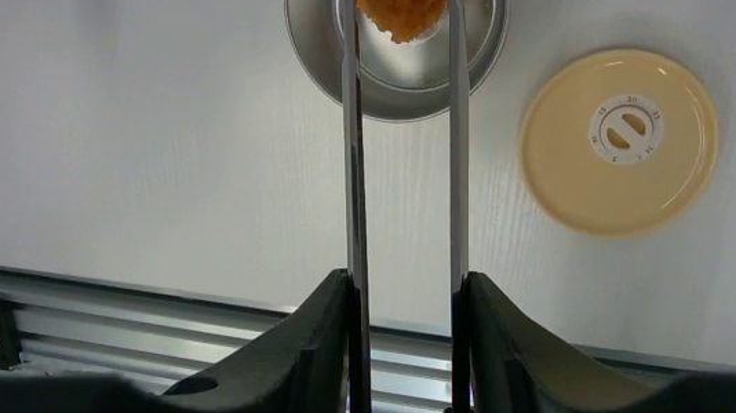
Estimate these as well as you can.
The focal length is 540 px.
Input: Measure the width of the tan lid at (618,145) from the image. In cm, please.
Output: It's about 11.2 centimeters across.
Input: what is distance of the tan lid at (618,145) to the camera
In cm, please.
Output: About 32.2 centimeters.
